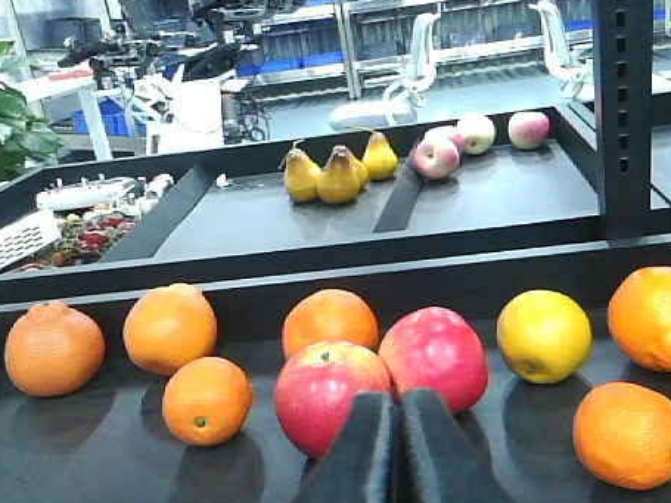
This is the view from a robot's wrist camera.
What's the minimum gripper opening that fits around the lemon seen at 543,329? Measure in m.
0.083

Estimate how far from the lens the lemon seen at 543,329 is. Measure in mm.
633

